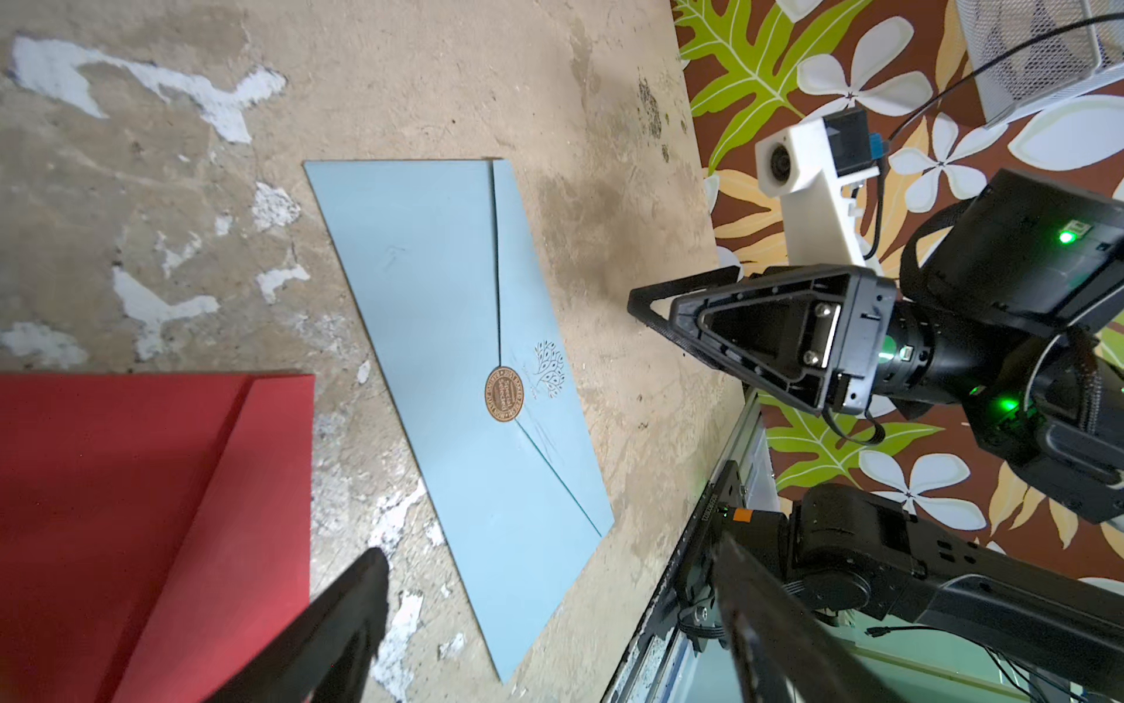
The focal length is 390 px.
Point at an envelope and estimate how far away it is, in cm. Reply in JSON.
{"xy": [427, 223], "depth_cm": 17.6}
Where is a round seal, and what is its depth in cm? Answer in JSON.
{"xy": [505, 386], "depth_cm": 20.4}
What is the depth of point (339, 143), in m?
0.150
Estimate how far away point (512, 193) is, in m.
0.220
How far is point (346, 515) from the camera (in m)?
0.137
